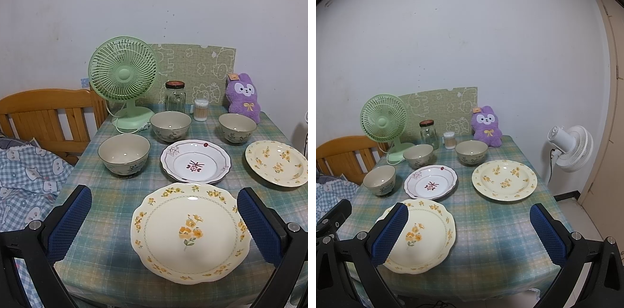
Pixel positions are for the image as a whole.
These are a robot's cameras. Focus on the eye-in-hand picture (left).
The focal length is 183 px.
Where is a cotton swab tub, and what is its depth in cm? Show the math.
Position in the image: (201, 110)
Edge pixels: (200, 121), (201, 99)
Size in pixels = √((201 − 200)² + (121 − 99)²) = 22 px
Real size ≈ 8.7 cm
Distance = focal length × real size ÷ size in pixels = 183 × 8.7 ÷ 22 = 72.4 cm
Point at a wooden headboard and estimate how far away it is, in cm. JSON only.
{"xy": [43, 114], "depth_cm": 81.9}
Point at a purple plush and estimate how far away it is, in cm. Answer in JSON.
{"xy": [243, 96], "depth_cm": 65.5}
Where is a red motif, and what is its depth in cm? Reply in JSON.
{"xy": [194, 167], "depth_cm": 46.0}
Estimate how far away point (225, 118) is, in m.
0.579
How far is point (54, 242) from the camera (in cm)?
6.1
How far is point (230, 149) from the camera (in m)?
0.530
